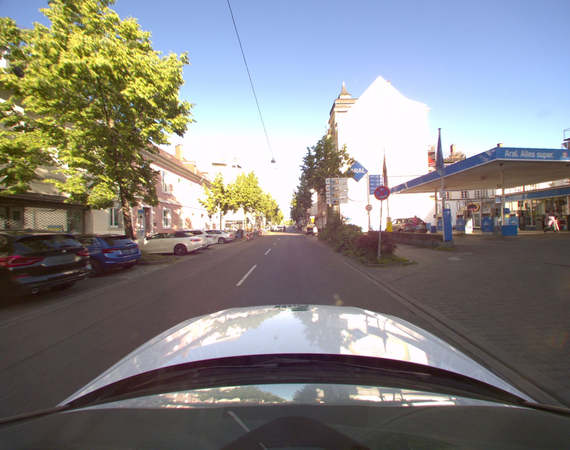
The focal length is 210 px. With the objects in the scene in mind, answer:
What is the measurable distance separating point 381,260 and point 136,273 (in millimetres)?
8857

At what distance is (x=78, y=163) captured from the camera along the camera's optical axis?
22.9 ft

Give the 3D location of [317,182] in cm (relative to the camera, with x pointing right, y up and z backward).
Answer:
(254, 362, -1886)

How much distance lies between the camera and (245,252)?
13.2m

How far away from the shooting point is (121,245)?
7.62 m

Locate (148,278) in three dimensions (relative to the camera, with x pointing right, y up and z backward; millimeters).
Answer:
(-4667, -1793, -7072)

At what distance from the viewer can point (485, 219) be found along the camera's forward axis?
13937mm

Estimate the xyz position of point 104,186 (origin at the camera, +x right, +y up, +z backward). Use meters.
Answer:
(-7.08, 1.42, -8.17)

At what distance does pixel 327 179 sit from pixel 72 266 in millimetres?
18389

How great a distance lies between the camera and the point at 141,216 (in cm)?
1689

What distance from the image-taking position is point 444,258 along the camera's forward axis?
26.4 feet

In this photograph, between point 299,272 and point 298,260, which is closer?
point 299,272

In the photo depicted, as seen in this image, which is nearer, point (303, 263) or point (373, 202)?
point (303, 263)

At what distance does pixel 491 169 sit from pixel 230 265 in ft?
50.5

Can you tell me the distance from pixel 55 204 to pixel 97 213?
8.54 ft

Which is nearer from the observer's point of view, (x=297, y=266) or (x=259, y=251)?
(x=297, y=266)

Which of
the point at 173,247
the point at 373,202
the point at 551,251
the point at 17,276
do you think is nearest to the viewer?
the point at 17,276

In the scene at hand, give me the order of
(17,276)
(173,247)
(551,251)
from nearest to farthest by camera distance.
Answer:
(17,276)
(551,251)
(173,247)

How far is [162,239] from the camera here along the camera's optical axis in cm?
1242

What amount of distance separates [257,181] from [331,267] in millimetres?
31191

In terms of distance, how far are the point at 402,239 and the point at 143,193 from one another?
15969mm

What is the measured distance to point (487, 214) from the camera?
14.0 meters

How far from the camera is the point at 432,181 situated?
15.2 metres
